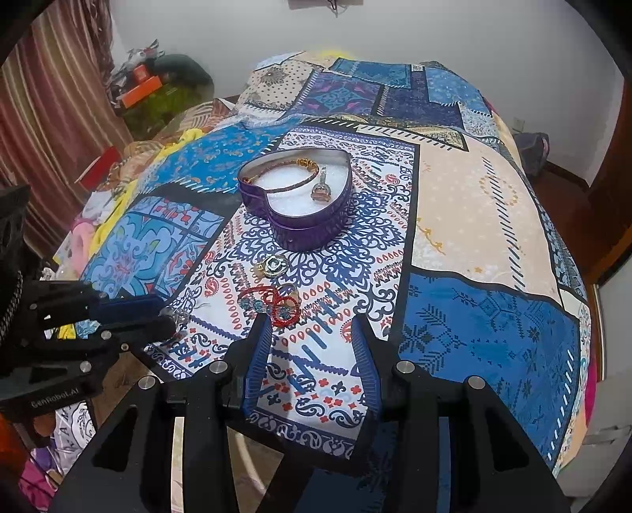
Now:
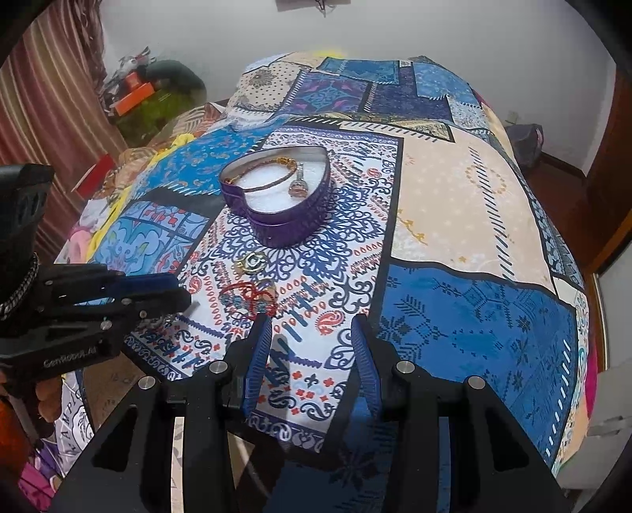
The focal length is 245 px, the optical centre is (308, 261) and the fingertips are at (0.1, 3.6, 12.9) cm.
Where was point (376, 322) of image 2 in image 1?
[399, 330]
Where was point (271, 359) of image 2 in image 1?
[296, 366]
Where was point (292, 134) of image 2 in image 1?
[309, 135]
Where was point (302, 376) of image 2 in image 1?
[328, 383]
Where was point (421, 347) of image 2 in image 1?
[443, 355]
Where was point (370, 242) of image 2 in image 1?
[392, 250]
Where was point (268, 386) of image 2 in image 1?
[294, 393]
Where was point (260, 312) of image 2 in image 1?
[282, 317]
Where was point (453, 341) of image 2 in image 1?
[472, 350]
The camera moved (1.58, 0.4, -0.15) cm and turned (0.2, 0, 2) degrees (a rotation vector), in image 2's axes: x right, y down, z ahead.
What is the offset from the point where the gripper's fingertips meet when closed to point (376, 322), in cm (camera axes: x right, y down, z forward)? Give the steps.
Same point in image 1: (399, 330)
Lens distortion: too large to triangulate
Estimated depth: about 13.1 cm
Right of the camera: about 3.9 cm
Down from the camera: about 3.4 cm
From the fingertips = (right, down, depth) - fingertips = (3.9, 3.4, 13.1) - (0.1, 3.6, 12.9) = (3.8, -0.2, 0.2) cm
Between the fingers? maybe
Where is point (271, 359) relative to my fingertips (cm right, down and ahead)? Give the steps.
Same point in image 1: (296, 366)
Lens distortion: small
With the camera's turn undone = (296, 366) rotated by (-0.2, 0, -2) degrees = (300, 367)
Parallax in x = 300 - 271 = 29 px
Pixels from centre = 300 - 308 = -8 px
Depth = (focal length * move right - pixels from centre * move ahead) / parallax = (245 * 1.58 - (-8) * (-0.15)) / 29 = (387.1 - 1.2) / 29 = 385.9 / 29 = 13.3 cm
Right of the camera: about -2.1 cm
Down from the camera: about 5.7 cm
From the fingertips = (right, down, depth) - fingertips = (-2.1, 5.7, 13.3) - (0.1, 3.6, 12.9) = (-2.2, 2.1, 0.4) cm
Between the fingers? no
